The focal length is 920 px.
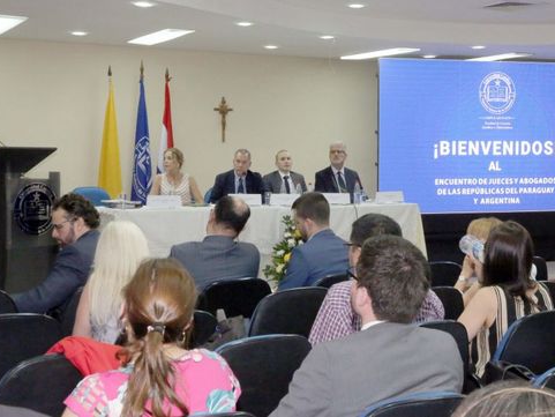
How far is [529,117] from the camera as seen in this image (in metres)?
12.2

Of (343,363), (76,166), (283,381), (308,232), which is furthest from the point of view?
(76,166)

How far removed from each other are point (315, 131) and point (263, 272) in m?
4.84

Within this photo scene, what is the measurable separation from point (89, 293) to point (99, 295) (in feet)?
0.21

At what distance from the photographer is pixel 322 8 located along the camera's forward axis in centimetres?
978

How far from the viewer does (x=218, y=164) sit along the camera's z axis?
11.7 metres

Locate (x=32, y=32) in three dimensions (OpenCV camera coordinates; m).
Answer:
(-2.58, -1.85, 9.70)

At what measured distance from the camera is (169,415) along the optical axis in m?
2.32

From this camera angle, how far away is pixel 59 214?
476 cm

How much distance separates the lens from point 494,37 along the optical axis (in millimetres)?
11126

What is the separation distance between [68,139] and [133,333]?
28.2 feet

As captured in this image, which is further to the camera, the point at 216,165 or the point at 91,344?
the point at 216,165

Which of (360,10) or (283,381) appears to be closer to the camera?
(283,381)

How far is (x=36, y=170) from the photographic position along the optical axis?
10.4m

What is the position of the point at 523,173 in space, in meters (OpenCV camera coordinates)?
(3.28, -0.46, 12.21)

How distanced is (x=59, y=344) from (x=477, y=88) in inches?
389

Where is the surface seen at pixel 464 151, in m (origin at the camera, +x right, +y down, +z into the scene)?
(2.45, -0.74, 12.00)

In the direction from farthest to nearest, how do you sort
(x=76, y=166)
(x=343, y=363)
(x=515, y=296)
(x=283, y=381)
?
1. (x=76, y=166)
2. (x=515, y=296)
3. (x=283, y=381)
4. (x=343, y=363)

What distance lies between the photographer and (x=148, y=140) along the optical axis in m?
10.8

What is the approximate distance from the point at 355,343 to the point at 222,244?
9.04ft

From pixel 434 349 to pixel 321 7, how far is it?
7569mm

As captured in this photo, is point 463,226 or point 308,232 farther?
point 463,226

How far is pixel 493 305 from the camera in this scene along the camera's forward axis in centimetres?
372
